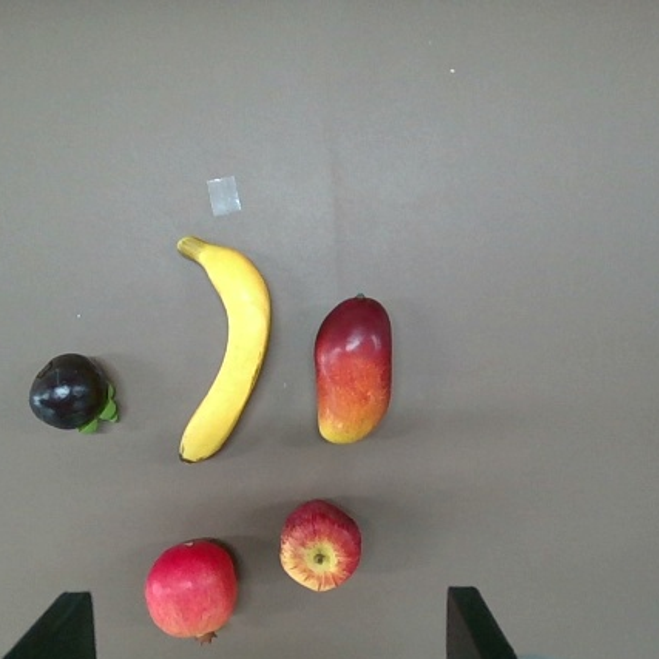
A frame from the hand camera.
Prompt: wrist camera vertical offset from the tool axis to the banana
Roughly is fine. Tell me briefly.
Response: About 4in up.

Prompt: From the fingertips, how far forward (along the gripper axis) is the banana? Roughly is fine. Tell me briefly.
Response: Approx. 13in.

Prompt: Please say if the banana is on the left or right of the tool. Tell me briefly.
Response: Left for the banana.

Prompt: gripper to the apple at (318, 539): go left or go right? Tell me briefly.
Response: Easy: right.

